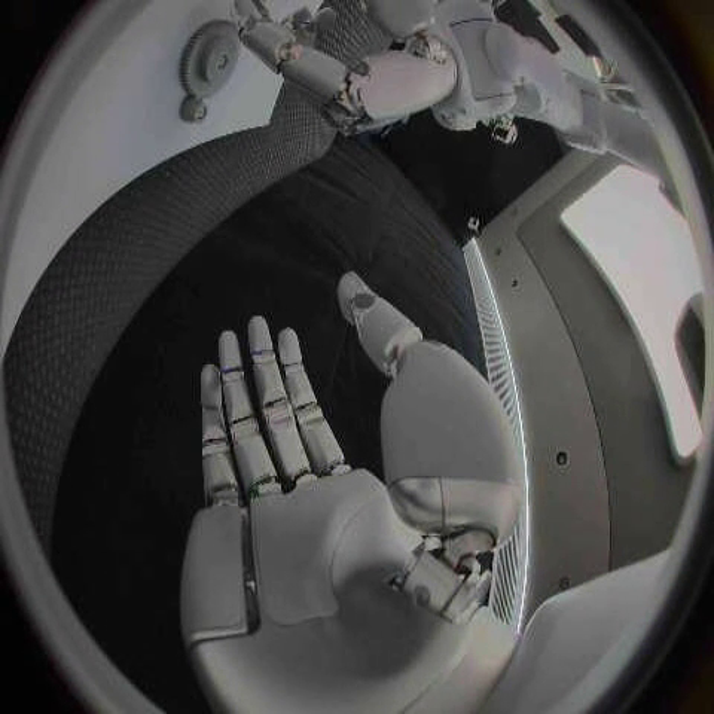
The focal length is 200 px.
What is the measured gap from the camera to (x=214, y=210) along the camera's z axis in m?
0.22

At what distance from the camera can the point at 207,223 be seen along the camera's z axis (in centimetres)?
22.5

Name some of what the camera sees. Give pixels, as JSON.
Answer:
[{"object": "gear", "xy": [207, 61]}]

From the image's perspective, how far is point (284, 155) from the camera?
308mm

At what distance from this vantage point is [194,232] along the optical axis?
206 millimetres

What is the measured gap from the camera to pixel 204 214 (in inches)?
8.17
